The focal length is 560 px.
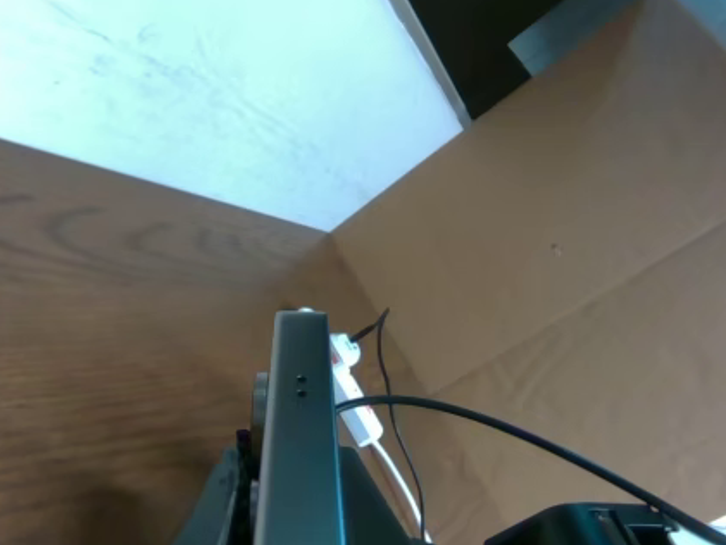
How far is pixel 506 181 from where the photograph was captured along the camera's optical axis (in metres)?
1.114

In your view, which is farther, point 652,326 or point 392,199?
point 392,199

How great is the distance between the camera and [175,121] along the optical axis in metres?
0.628

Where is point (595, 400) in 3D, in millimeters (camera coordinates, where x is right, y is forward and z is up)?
(412, 1040, -230)

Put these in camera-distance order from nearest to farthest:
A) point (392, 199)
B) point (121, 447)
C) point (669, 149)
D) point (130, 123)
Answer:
point (121, 447) → point (130, 123) → point (669, 149) → point (392, 199)

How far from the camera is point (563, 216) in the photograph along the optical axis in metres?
1.073

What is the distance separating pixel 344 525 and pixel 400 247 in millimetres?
1134

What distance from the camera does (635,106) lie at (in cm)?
102.8

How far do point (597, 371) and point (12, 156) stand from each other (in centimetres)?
96.7

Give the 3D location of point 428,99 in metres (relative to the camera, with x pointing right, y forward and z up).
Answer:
(0.108, 0.968, 0.294)

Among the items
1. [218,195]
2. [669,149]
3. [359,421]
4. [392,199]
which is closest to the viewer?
[359,421]

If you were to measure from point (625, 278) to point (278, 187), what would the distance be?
627 millimetres

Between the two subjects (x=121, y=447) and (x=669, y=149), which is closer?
(x=121, y=447)

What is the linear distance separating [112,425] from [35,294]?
0.399 feet

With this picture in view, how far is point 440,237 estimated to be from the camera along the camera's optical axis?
3.813ft

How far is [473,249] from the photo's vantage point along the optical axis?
3.728ft

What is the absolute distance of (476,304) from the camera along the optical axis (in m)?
1.130

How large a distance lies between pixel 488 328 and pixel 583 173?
33.3cm

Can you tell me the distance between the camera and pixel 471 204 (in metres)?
1.140

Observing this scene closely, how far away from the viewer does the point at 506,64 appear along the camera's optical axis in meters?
1.100

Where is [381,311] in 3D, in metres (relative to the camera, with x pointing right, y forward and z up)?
(0.037, 1.210, -0.083)

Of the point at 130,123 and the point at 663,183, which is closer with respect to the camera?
the point at 130,123

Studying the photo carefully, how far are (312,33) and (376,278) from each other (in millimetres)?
647
